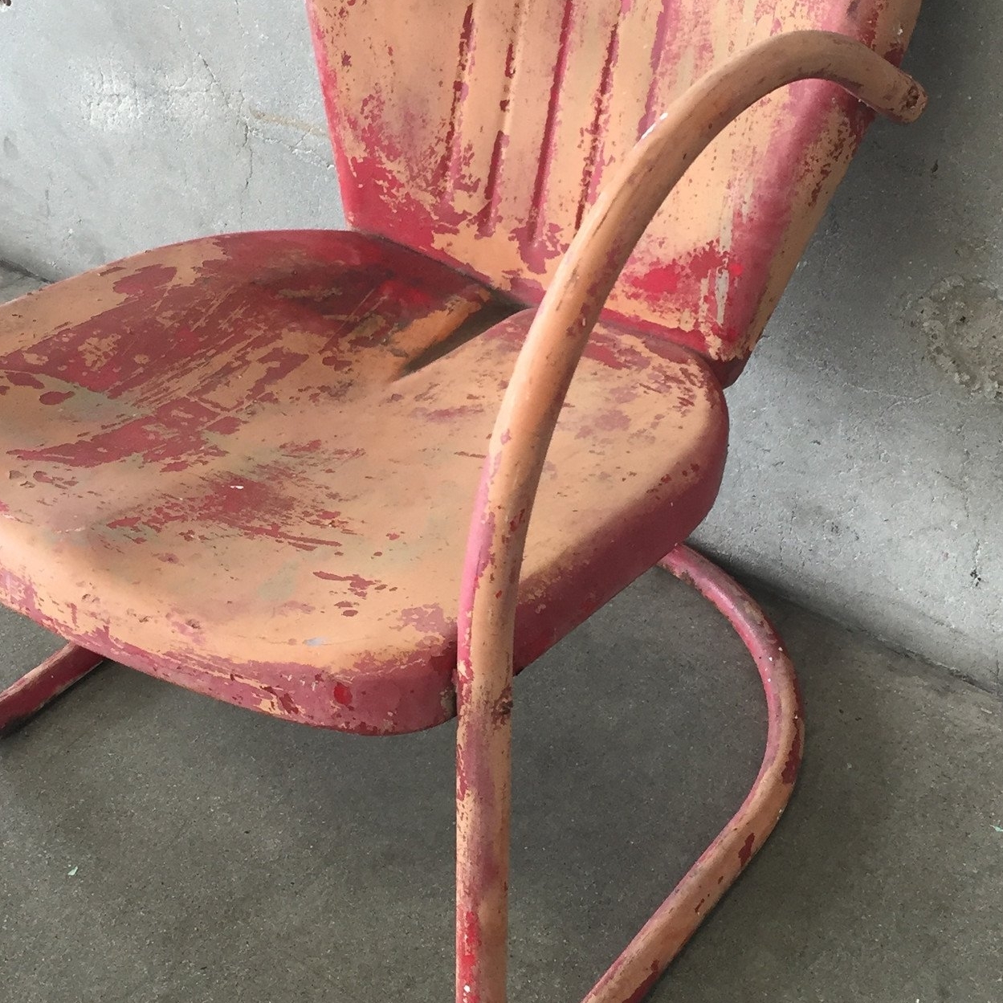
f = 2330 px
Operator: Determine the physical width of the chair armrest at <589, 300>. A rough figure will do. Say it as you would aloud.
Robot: three centimetres
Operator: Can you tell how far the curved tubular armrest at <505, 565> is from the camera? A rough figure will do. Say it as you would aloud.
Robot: one hundred twenty centimetres
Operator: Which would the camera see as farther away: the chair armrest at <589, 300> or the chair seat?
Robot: the chair seat
